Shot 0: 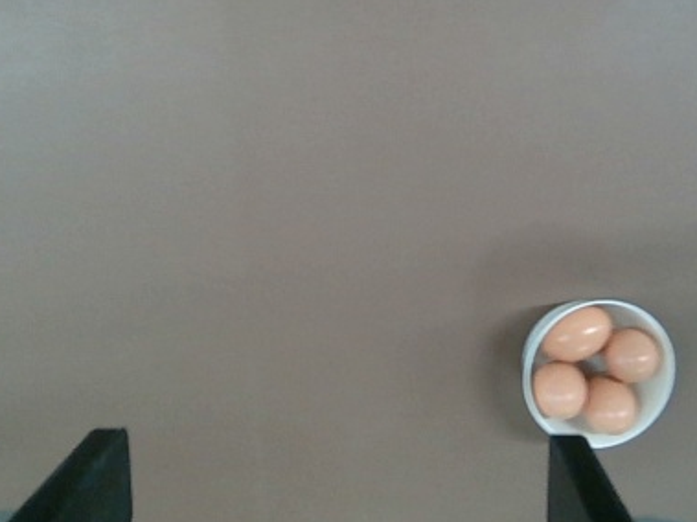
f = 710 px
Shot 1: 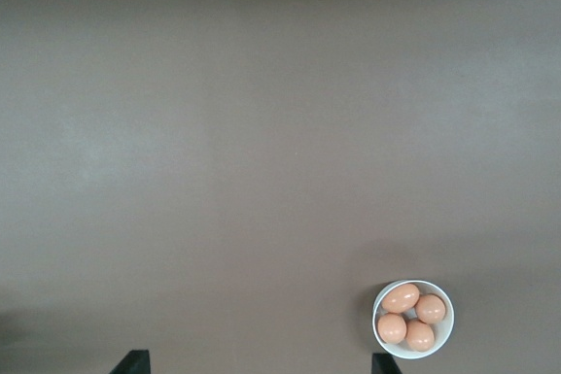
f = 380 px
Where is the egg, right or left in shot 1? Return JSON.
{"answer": "right"}
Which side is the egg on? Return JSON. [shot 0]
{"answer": "right"}
